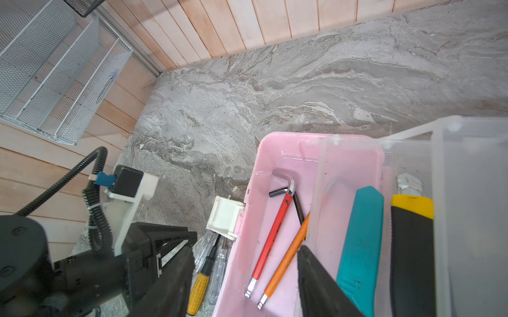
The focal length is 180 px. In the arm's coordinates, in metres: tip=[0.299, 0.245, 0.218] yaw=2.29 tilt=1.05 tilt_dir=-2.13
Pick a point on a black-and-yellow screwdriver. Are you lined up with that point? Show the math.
Black-and-yellow screwdriver: at (200, 286)
Going straight down, the gripper lands at: (305, 259)
Offset right in the picture ≈ -0.168 m
Offset up in the picture ≈ -0.035 m
Picture right, in the arm's axes = (cos(yaw), sin(yaw)) = (cos(2.29), sin(2.29)) = (-0.659, 0.752)
Picture up, in the arm's axes = (-sin(yaw), cos(yaw)) = (-0.752, -0.659)
Move = offset right · picture right + offset up · picture up = -0.168 · (-0.659, 0.752) + (-0.035) · (-0.752, -0.659) = (0.137, -0.103) m
Goal = tip + move = (0.299, 0.245) + (0.137, -0.103) = (0.436, 0.142) m
Distance to move = √(0.137² + (-0.103)²) = 0.171 m
Lined up (within 0.02 m)? 0.171 ≥ 0.02, so no
